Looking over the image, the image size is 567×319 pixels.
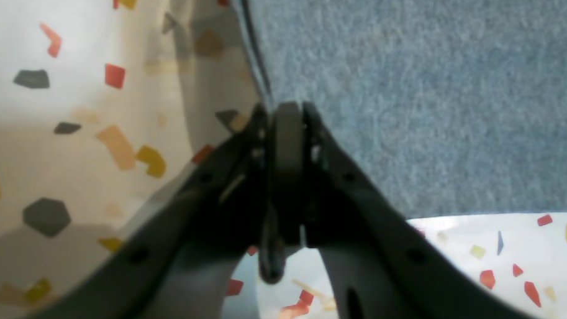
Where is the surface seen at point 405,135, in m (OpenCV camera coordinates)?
(0.056, -0.011, 0.154)

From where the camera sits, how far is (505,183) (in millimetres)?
167

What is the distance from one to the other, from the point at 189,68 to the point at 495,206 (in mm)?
157

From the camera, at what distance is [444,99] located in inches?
6.28

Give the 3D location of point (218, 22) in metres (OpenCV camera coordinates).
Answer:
(-0.026, -0.055, 0.133)

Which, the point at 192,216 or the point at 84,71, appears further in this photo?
the point at 84,71

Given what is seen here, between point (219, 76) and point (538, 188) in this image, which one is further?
point (538, 188)

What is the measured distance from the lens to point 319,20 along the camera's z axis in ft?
0.44

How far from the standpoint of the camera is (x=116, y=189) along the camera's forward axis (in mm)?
127

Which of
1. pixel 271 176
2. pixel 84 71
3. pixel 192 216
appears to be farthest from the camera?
pixel 84 71

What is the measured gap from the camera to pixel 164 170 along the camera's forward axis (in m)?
0.13

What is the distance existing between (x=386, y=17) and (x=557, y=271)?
0.16 m

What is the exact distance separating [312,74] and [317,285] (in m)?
0.09

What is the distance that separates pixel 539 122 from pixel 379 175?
0.09m

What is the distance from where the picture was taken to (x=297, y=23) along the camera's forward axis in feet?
0.43

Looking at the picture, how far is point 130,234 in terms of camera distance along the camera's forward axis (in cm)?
12.9

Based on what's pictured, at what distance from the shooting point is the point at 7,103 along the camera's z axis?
0.12 metres

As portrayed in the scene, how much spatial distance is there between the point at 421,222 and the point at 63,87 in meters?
0.16

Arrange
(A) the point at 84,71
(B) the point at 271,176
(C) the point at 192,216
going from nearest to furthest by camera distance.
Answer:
(C) the point at 192,216, (B) the point at 271,176, (A) the point at 84,71

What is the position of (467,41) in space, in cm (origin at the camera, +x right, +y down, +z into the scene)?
(8.8, -5.6, 15.9)

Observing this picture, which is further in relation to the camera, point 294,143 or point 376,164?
point 376,164

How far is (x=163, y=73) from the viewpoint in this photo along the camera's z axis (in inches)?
5.07
